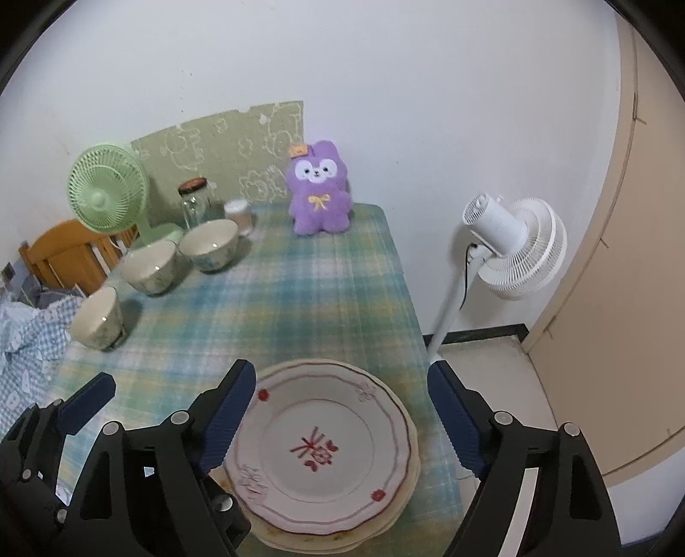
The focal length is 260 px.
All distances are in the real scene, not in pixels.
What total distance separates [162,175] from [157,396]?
0.59 metres

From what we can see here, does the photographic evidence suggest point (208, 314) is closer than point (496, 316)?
Yes

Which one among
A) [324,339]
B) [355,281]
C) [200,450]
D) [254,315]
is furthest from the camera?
[355,281]

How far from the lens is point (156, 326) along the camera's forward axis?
37.7 centimetres

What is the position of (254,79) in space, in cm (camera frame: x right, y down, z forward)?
(-19.3, -48.1, 42.4)

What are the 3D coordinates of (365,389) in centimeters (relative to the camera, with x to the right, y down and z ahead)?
(2.5, 9.6, 25.4)

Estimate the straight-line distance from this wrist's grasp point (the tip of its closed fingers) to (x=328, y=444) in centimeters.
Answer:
15.5

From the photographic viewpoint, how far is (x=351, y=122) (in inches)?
20.50

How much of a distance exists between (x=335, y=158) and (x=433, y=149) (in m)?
0.26

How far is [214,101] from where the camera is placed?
17.54 inches

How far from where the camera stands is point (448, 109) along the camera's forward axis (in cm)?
48.9

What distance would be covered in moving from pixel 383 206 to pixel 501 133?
1.344 feet

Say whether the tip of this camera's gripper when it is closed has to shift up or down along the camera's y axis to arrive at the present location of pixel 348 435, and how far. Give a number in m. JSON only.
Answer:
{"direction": "down", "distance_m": 0.108}

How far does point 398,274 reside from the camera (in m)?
0.46

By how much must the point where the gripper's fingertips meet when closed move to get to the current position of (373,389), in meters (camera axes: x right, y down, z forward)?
(0.032, 0.058, 0.121)

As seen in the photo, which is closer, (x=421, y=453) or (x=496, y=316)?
(x=421, y=453)

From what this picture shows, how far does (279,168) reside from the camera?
0.59 meters

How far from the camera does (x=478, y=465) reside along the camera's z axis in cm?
6.2

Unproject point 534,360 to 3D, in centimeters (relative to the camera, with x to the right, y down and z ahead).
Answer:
(97.6, 33.8, 103.9)

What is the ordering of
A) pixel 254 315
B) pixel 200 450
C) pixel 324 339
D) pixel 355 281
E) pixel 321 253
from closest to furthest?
pixel 200 450 → pixel 324 339 → pixel 254 315 → pixel 355 281 → pixel 321 253

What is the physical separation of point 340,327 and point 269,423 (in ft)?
0.57

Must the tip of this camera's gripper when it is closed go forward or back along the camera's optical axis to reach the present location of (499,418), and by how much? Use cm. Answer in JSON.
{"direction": "back", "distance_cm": 6.0}

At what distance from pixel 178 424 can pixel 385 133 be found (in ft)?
2.15

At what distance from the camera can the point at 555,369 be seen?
883 millimetres

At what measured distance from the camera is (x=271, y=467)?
0.21 metres

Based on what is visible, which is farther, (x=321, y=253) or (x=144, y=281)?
(x=321, y=253)

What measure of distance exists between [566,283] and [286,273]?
1.11m
